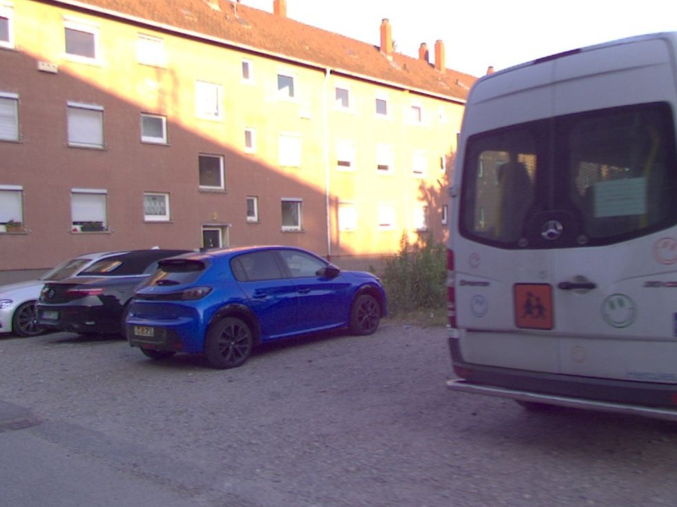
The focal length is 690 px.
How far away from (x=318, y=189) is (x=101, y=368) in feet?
73.4

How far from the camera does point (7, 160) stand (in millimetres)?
21629

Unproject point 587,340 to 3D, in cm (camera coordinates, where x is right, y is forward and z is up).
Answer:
(153, 413, -52)

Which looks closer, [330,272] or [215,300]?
[215,300]

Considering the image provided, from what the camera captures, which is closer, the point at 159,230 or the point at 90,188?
the point at 90,188

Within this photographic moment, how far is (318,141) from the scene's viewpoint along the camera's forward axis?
31304 millimetres

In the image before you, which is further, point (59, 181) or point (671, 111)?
point (59, 181)

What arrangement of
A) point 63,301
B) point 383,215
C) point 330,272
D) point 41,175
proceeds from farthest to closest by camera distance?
1. point 383,215
2. point 41,175
3. point 63,301
4. point 330,272

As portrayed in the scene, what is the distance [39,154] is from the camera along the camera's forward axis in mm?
22351

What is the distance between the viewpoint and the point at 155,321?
28.1ft

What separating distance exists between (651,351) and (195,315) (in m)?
5.55

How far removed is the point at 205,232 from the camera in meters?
27.1

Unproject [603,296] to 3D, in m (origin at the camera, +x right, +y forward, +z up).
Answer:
(1.59, 4.04, -0.25)

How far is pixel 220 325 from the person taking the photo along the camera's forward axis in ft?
27.5

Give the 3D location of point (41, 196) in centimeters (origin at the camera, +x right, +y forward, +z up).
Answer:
(-933, 2229, 175)

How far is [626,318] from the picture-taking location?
395 centimetres

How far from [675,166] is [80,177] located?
22073 mm

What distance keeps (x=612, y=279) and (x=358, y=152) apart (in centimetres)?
2952

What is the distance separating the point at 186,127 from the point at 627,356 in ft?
78.9

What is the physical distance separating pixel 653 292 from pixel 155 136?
77.8 ft

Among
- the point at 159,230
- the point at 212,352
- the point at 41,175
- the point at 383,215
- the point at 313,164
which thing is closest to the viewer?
the point at 212,352

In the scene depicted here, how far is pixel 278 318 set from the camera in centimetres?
898

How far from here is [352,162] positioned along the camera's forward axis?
3302cm
